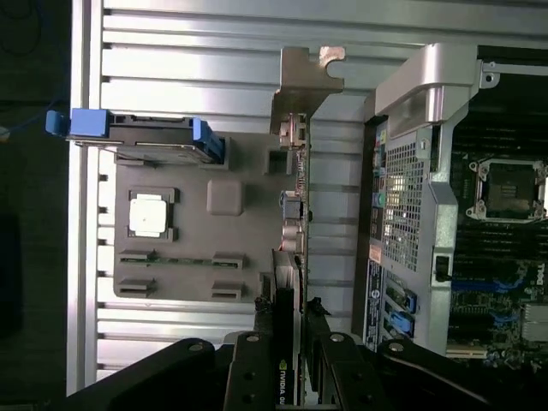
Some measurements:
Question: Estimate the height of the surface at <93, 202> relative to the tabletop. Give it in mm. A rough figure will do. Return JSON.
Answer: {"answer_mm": 0}

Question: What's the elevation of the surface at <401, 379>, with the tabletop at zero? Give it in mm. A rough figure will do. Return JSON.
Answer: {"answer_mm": 326}

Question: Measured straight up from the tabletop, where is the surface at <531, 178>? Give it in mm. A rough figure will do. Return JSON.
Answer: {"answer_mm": 20}

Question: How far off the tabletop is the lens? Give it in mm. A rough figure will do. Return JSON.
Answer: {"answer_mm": 417}

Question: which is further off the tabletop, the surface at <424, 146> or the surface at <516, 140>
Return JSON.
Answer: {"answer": "surface at <424, 146>"}

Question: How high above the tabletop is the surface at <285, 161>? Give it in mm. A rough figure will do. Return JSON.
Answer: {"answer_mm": 33}

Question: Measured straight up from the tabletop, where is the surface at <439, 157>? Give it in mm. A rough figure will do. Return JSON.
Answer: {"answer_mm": 153}

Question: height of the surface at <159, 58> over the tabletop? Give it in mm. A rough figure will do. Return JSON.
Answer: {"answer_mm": 0}

